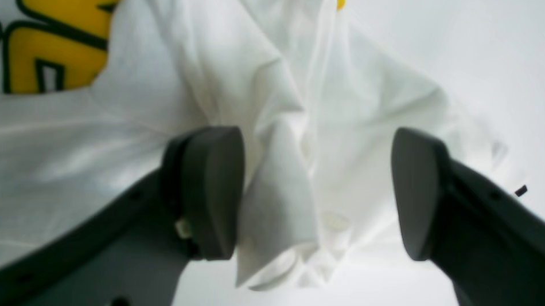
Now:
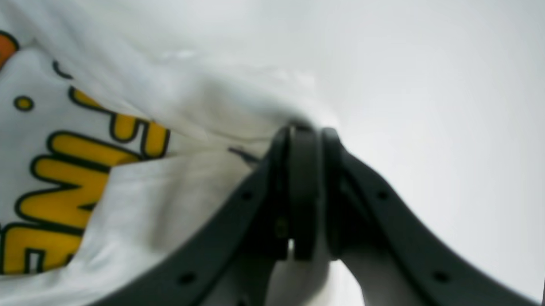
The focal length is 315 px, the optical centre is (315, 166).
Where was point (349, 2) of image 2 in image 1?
out of view
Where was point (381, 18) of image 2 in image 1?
out of view
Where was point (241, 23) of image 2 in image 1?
out of view
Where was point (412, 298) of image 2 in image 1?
on the gripper
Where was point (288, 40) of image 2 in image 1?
out of view
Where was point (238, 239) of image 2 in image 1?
on the gripper
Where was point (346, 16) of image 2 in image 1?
out of view
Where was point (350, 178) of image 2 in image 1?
on the gripper
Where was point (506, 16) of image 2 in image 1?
out of view
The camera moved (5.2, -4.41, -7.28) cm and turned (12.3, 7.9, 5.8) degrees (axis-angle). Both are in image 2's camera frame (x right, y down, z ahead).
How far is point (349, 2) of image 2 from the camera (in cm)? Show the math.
Match in image 1: out of view, so can't triangulate
Depth by eye ~ 34.3 cm
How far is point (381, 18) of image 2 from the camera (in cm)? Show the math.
Match in image 1: out of view, so can't triangulate
Depth by eye ~ 35.7 cm
